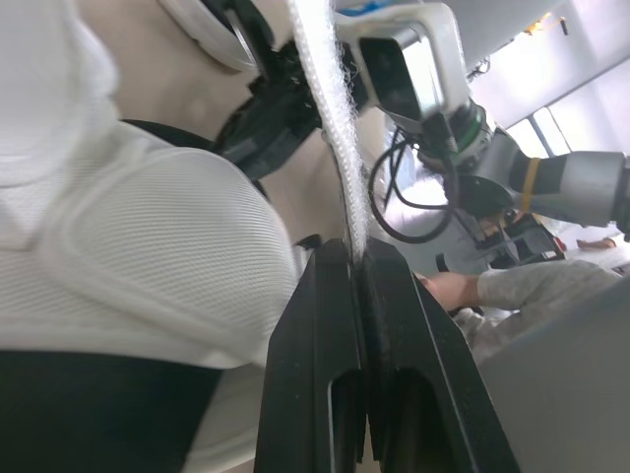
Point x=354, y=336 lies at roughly 6.1 centimetres from the camera.
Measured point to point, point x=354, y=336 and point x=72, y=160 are 10.2 centimetres apart.
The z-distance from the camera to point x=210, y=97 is 27.0 centimetres.
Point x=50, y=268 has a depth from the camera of 9.8 centimetres.
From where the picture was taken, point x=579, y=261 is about 88.1 centimetres away.
